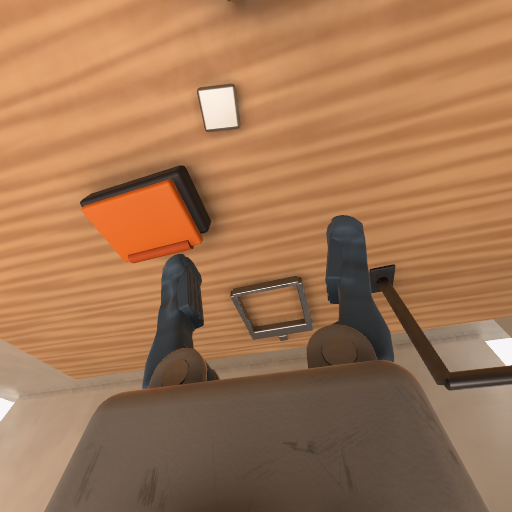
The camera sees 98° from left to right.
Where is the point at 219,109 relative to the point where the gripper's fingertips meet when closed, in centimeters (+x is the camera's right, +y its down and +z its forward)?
(-3.9, -14.9, 10.5)

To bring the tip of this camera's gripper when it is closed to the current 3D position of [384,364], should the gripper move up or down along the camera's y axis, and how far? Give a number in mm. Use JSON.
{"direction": "down", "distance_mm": 24}

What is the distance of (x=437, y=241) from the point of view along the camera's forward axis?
33.9 centimetres

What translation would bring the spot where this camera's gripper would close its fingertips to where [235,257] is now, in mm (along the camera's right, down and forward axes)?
(-35, 5, 237)

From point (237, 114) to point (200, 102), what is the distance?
3.9 centimetres

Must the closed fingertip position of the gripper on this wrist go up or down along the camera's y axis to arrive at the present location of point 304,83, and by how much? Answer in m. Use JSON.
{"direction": "up", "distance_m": 0.170}

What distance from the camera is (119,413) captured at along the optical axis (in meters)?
0.049

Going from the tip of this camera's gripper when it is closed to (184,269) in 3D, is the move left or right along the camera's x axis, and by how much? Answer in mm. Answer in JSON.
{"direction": "left", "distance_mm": 38}

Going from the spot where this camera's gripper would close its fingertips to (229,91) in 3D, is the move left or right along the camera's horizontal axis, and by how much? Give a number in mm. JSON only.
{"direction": "left", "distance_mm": 28}

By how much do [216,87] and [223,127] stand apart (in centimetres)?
3.5

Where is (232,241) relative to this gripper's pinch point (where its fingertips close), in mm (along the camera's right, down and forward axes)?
(-38, -20, 218)

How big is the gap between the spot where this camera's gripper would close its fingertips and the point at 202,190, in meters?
0.200

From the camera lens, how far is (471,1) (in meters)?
0.187

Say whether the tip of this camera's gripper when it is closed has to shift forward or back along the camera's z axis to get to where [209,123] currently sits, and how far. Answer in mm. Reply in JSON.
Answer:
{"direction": "forward", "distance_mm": 113}

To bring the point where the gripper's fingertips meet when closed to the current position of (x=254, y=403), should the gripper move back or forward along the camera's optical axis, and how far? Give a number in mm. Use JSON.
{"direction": "back", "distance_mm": 80}

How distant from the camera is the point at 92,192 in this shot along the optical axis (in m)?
0.293

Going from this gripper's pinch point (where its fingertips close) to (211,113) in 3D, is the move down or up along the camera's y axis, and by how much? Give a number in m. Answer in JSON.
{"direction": "up", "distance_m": 0.146}

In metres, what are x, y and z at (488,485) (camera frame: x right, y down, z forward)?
(1.338, 1.321, 1.270)

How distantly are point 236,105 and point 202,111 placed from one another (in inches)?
1.42

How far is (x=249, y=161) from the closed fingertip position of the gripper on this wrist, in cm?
18.3
